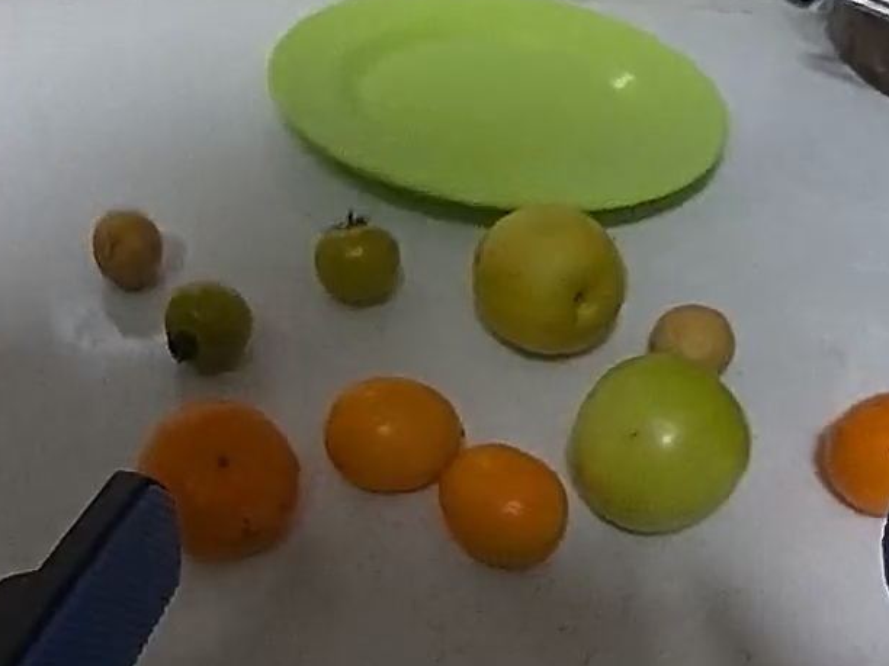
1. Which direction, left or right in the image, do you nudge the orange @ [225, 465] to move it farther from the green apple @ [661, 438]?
left
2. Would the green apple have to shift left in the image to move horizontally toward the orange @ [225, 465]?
yes
